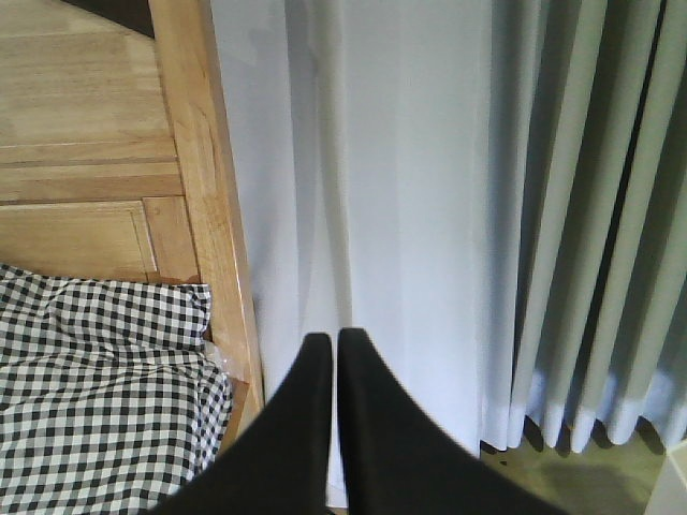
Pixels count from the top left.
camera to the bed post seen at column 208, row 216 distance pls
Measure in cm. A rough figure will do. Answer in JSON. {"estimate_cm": 78}
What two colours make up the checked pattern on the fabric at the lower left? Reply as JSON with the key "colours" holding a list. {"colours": ["black", "white"]}
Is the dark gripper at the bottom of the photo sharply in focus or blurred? The dark gripper at the bottom looks blurred.
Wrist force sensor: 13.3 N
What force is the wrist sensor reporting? The wrist sensor is reporting a force of 13.3 N.
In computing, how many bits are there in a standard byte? A standard byte has eight bits.
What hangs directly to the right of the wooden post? A curtain
